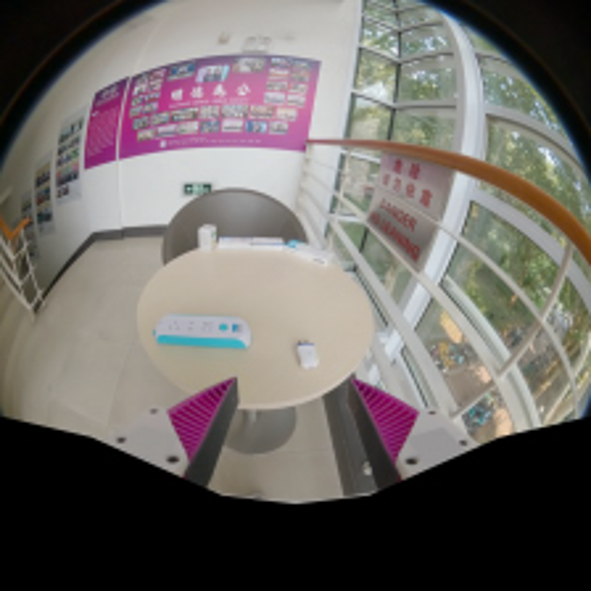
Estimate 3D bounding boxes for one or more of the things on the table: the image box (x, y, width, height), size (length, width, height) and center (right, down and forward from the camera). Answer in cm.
white blue power strip: [153, 314, 98, 34], [19.1, 5.8, 3.0], [-17.9, 7.3, 41.2] cm

